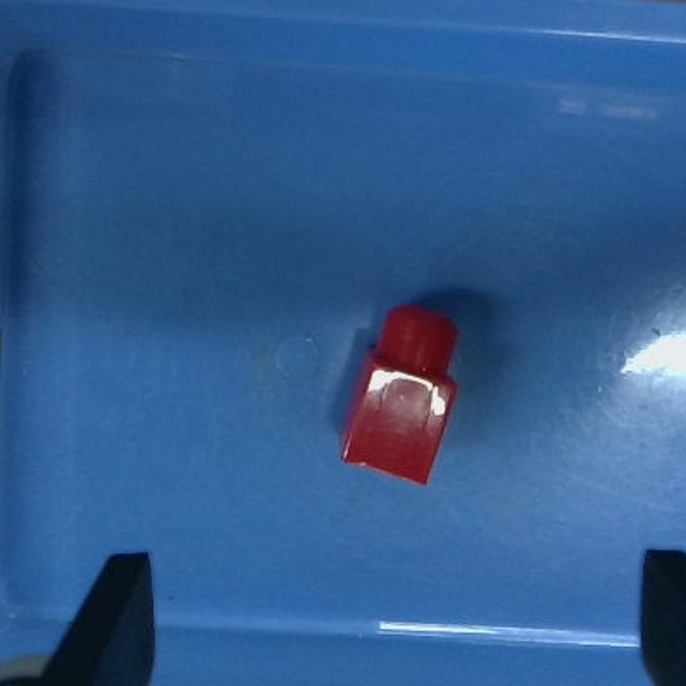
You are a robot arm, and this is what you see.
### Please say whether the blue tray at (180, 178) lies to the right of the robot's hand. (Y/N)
N

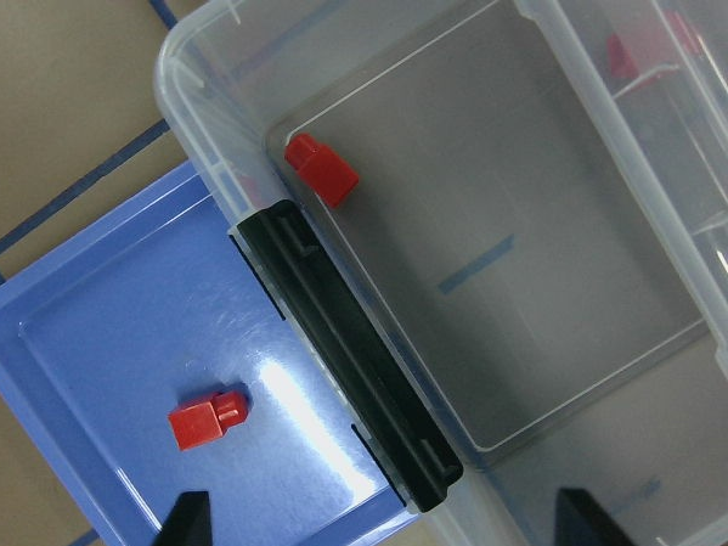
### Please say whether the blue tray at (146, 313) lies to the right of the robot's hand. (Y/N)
N

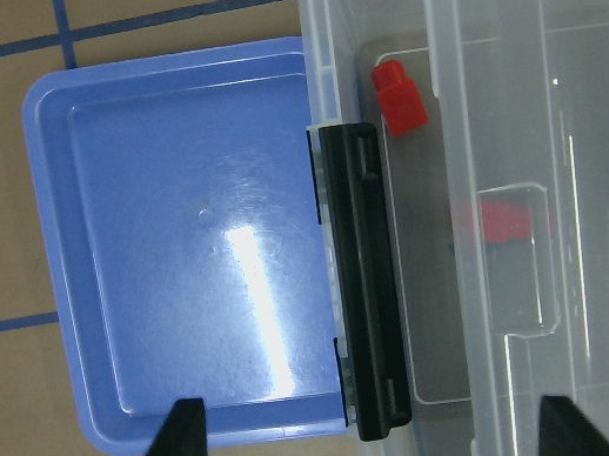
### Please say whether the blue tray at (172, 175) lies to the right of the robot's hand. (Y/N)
N

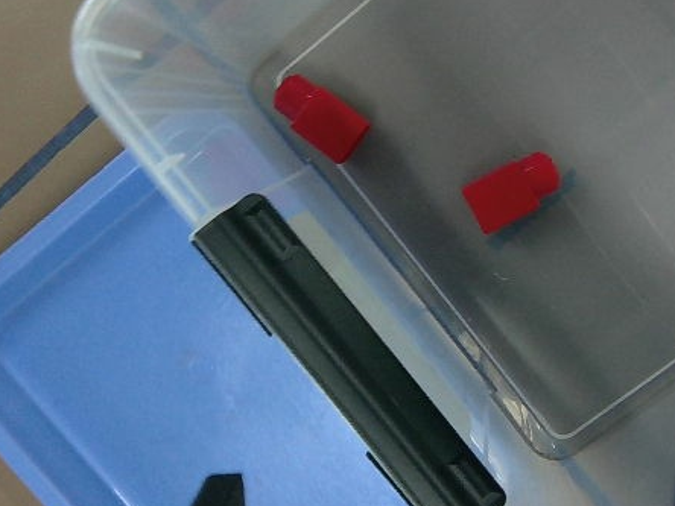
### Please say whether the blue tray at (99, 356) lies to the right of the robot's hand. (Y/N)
N

